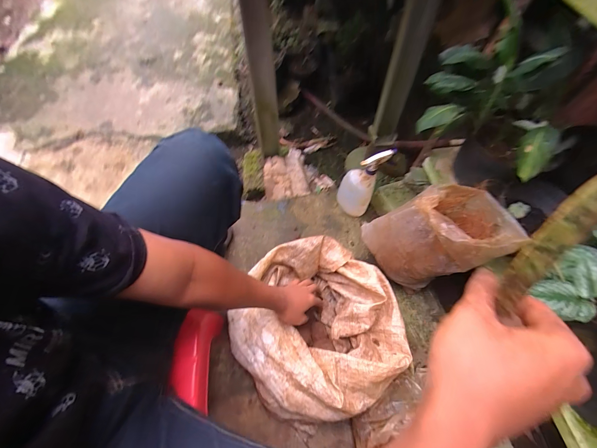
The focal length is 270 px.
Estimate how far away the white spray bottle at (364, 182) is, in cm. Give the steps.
Edges: (388, 149), (354, 217)
Physical size ≈ 23.3 cm
Apparent size = √((388 − 354)² + (217 − 149)²) = 76 px
Depth = focal length × physical size ÷ apparent size = 270 × 23.3 ÷ 76 = 82.8 cm
